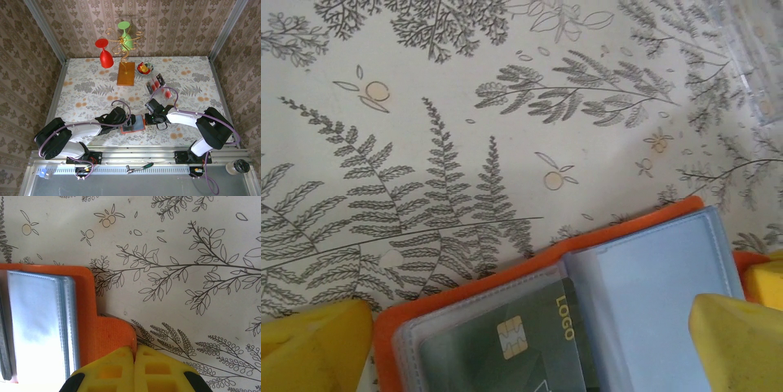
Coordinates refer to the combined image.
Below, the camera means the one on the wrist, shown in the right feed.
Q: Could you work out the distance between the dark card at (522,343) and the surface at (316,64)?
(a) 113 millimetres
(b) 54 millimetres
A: a
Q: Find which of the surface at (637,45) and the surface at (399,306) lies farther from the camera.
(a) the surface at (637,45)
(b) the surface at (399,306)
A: a
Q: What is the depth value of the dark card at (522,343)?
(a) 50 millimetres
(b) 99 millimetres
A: b
